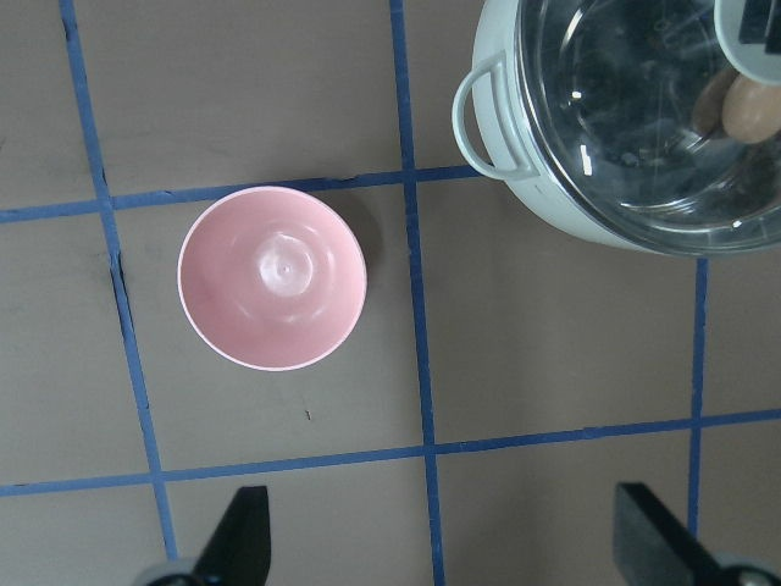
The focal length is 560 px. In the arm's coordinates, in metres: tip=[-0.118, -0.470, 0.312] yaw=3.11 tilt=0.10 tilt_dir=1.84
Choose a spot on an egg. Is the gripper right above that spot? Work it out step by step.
Egg: pixel (752, 103)
Where the gripper would land: (396, 287)
Offset right in the image ~ 0.237 m
Offset up in the image ~ 0.136 m
Image right, in the arm's axes = (cos(yaw), sin(yaw)) = (cos(3.11), sin(3.11)) = (-1.000, 0.032)
Image up, in the arm's axes = (-sin(yaw), cos(yaw)) = (-0.032, -1.000)
Move = offset right * image right + offset up * image up = 0.237 * (-1.000, 0.032) + 0.136 * (-0.032, -1.000) = (-0.241, -0.128) m
New position = tip + move = (-0.118, -0.470) + (-0.241, -0.128) = (-0.359, -0.598) m
Distance to move = sqrt((-0.241)**2 + (-0.128)**2) = 0.273 m
Lined up (within 0.02 m)? 0.273 >= 0.02, so no
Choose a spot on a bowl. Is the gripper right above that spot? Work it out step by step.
Bowl: pixel (272, 271)
Where the gripper would land: (396, 287)
Offset right in the image ~ -0.099 m
Offset up in the image ~ 0.017 m
Image right, in the arm's axes = (cos(yaw), sin(yaw)) = (cos(3.11), sin(3.11)) = (-1.000, 0.032)
Image up, in the arm's axes = (-sin(yaw), cos(yaw)) = (-0.032, -1.000)
Move = offset right * image right + offset up * image up = -0.099 * (-1.000, 0.032) + 0.017 * (-0.032, -1.000) = (0.098, -0.020) m
New position = tip + move = (-0.118, -0.470) + (0.098, -0.020) = (-0.020, -0.490) m
Distance to move = sqrt(0.098**2 + (-0.020)**2) = 0.100 m
Lined up (within 0.02 m)? 0.100 >= 0.02, so no
